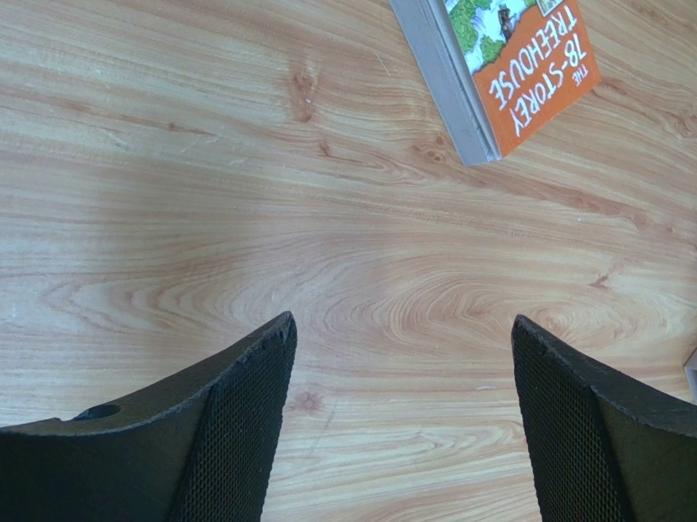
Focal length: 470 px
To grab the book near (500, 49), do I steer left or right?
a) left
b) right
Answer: b
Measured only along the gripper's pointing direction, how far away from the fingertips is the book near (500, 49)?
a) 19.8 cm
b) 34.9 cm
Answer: a
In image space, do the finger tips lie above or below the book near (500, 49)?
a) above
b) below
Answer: b
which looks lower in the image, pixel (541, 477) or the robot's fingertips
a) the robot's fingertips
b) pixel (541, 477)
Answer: b
